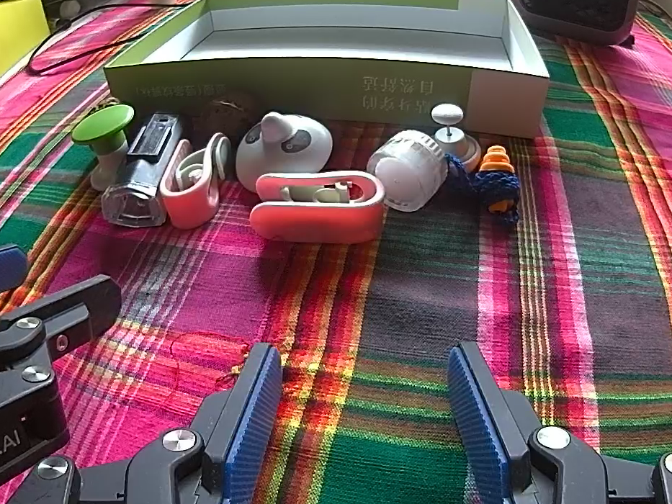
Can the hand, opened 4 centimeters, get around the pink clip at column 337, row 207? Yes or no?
Yes
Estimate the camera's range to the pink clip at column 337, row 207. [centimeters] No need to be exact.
15
